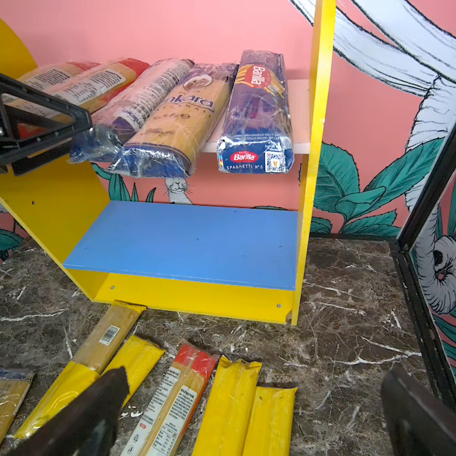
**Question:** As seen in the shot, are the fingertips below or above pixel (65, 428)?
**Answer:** The fingertips appear above pixel (65, 428) in the shot.

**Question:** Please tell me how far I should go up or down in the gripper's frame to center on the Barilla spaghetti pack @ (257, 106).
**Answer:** The gripper's vertical error to the Barilla spaghetti pack @ (257, 106), expressed in its own frame, is 8.0 cm up.

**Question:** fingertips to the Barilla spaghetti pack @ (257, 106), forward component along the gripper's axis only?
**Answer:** The axial distance from the jaws to the Barilla spaghetti pack @ (257, 106) is 22.0 cm.

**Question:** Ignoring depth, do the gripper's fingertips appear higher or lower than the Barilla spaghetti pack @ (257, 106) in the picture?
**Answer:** In the picture, the gripper's fingertips appear lower than the Barilla spaghetti pack @ (257, 106).

